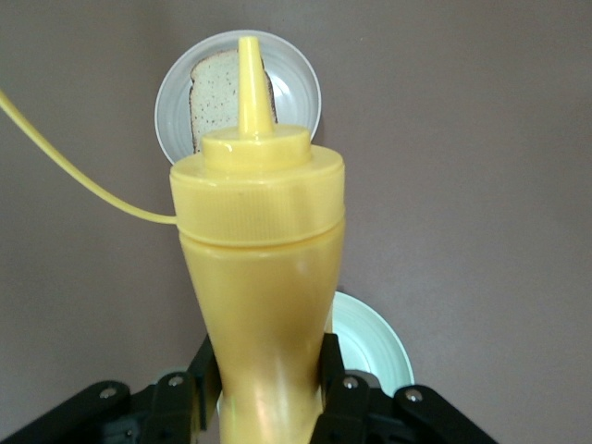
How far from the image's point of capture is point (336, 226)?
0.12 meters

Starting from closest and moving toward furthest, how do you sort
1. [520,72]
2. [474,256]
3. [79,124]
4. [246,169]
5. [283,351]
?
[246,169]
[283,351]
[474,256]
[520,72]
[79,124]

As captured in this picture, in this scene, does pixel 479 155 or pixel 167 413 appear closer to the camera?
pixel 167 413

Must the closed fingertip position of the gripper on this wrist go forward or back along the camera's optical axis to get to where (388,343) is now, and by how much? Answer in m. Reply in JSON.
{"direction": "forward", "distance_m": 0.203}

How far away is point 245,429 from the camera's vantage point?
128 mm

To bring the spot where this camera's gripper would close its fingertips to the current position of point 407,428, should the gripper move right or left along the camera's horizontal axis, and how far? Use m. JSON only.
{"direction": "right", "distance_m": 0.042}

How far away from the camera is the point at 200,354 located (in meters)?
0.14

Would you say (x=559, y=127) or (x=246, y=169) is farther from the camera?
(x=559, y=127)

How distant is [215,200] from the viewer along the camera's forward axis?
0.280ft

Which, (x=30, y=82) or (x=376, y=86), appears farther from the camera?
(x=30, y=82)

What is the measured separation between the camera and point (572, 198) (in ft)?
1.26

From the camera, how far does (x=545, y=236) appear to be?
38.2cm

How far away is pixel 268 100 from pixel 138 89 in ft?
1.43

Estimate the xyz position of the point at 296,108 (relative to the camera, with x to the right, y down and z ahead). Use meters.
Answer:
(-0.002, -0.136, 0.424)

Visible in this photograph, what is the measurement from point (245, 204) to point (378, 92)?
38.9cm

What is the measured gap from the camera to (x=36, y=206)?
44.6cm

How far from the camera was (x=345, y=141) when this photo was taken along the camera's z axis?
0.42 meters

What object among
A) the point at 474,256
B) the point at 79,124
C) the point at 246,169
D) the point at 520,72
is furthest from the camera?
the point at 79,124

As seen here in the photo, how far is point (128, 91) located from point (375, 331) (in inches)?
16.64

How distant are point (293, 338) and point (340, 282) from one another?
11.40 inches

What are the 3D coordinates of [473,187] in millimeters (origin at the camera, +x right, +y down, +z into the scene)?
(195, -40, 398)

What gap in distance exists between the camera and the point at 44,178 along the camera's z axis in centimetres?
45.1

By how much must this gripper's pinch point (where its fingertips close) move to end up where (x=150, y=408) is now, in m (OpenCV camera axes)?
(-0.033, -0.006, -0.060)

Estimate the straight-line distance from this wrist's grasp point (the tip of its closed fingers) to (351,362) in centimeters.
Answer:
23.6

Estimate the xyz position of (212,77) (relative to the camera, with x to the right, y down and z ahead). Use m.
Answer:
(-0.104, -0.176, 0.430)

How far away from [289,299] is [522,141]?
0.41 metres

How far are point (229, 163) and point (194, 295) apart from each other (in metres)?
0.35
